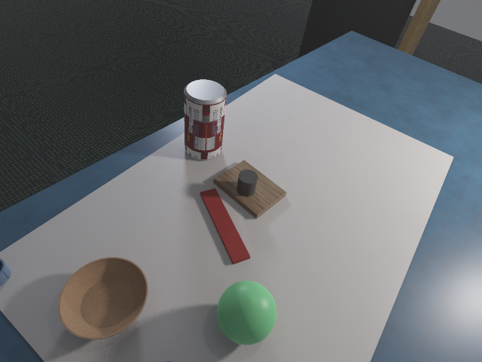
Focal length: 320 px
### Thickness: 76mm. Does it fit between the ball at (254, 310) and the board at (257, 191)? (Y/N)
Y.

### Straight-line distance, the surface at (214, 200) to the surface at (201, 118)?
Roughly 129mm.

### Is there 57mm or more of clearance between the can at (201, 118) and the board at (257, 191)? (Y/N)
N.

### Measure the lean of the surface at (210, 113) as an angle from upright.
Roughly 0 degrees.

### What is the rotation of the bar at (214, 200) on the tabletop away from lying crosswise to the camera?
Roughly 66 degrees.

